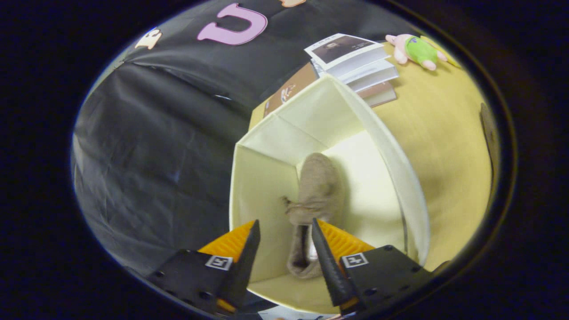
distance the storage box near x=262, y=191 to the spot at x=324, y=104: 0.191 m.
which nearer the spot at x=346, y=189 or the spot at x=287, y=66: The spot at x=346, y=189.
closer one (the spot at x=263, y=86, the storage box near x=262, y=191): The storage box near x=262, y=191.
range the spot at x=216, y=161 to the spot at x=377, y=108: 0.686 m.
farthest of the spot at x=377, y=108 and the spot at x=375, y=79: The spot at x=377, y=108.
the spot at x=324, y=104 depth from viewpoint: 0.183 m.
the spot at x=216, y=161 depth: 0.652 m.
